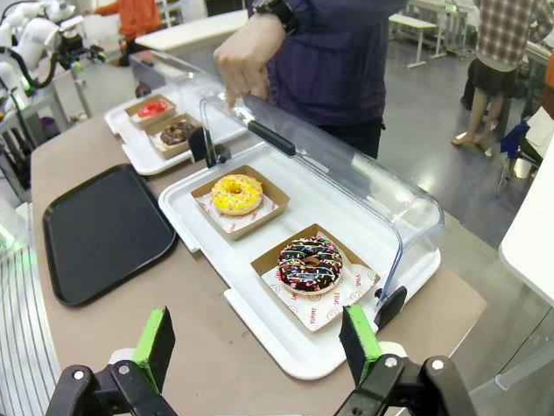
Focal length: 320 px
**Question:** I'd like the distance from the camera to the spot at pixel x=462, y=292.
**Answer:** 428 millimetres or so.

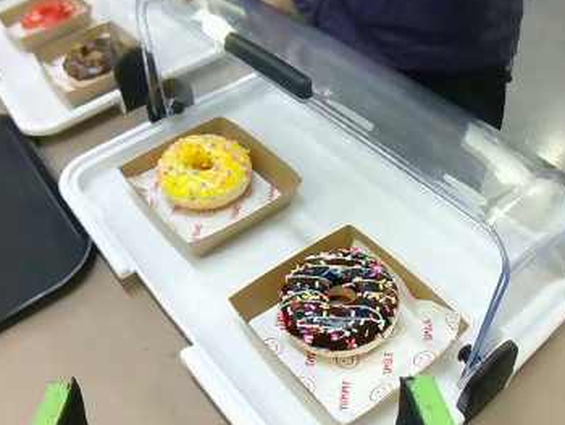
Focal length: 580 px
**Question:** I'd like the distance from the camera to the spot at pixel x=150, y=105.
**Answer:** 620 millimetres or so.

